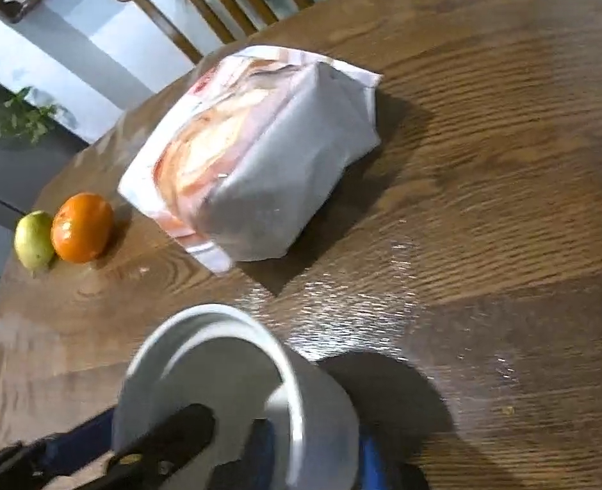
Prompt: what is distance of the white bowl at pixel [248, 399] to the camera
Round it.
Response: 16cm

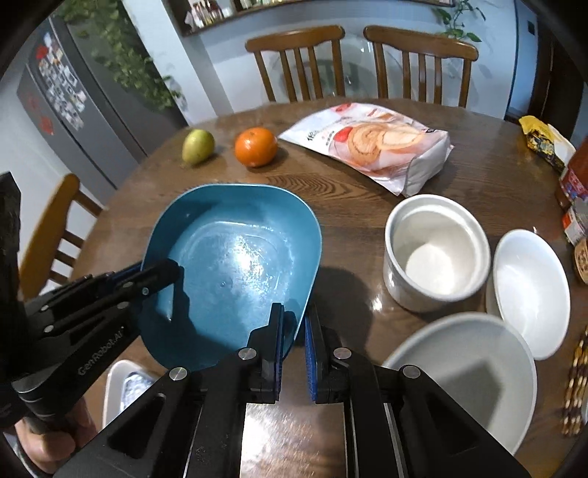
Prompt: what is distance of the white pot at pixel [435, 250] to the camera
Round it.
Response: 18cm

